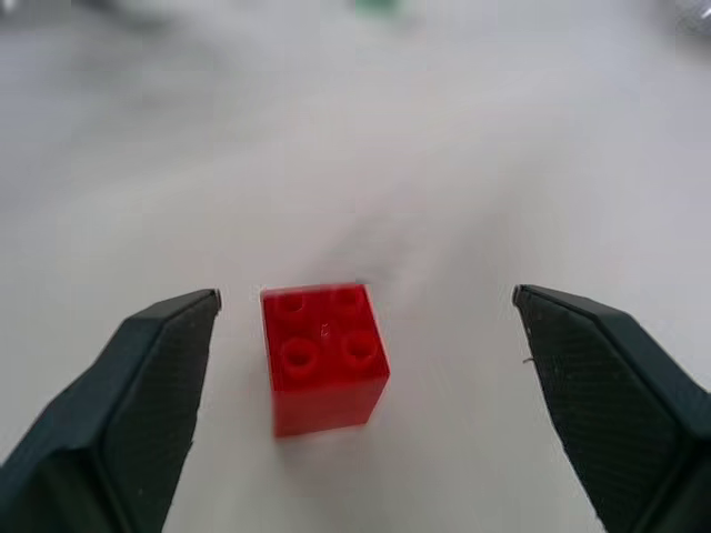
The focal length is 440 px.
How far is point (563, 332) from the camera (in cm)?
8.3
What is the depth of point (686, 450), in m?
0.057
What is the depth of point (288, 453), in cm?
13.7
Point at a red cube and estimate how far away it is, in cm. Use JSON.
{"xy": [323, 354], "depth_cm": 12.1}
